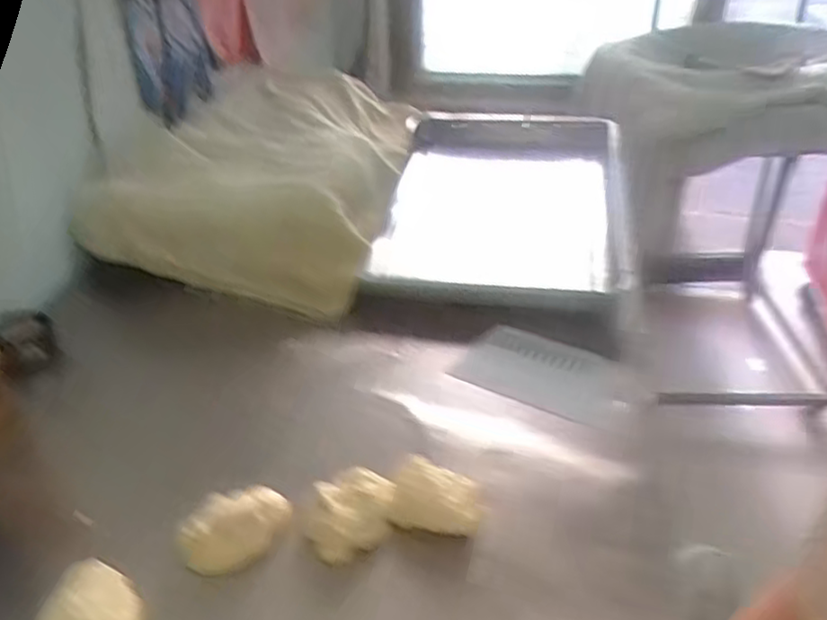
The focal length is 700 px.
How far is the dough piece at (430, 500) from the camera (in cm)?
65.4
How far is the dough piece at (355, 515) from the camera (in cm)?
64.2
